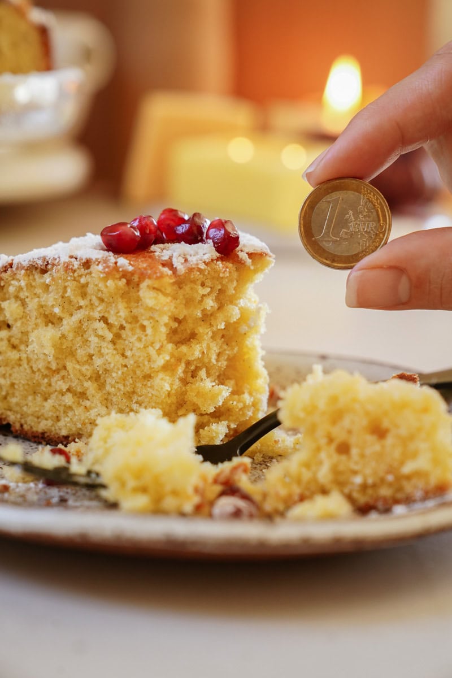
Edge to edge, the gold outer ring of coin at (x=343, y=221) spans 2.3 cm.
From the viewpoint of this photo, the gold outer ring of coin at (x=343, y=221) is 33.2 cm away.
